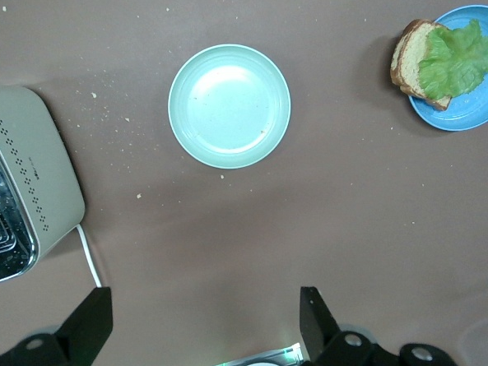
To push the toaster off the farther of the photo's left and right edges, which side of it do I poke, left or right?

left

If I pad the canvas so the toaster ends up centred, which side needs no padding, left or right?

right

